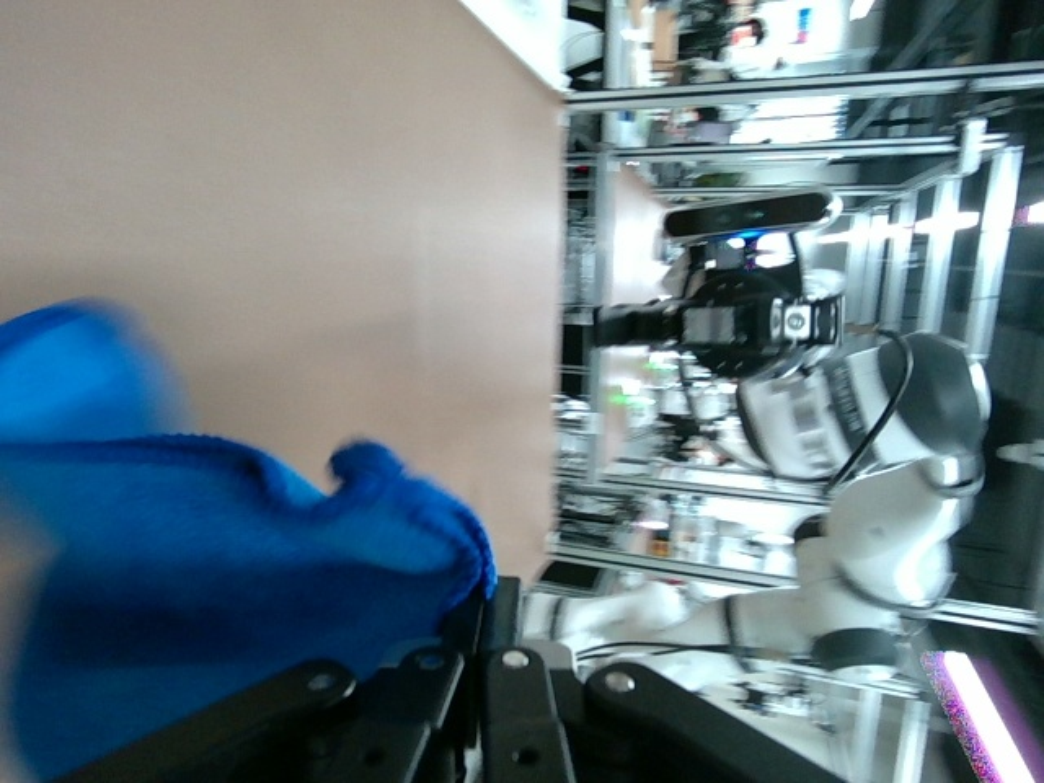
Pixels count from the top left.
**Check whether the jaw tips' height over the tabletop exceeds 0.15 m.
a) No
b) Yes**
b) Yes

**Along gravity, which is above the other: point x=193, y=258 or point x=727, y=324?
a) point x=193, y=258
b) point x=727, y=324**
b) point x=727, y=324

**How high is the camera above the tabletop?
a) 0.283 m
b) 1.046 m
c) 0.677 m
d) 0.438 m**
d) 0.438 m

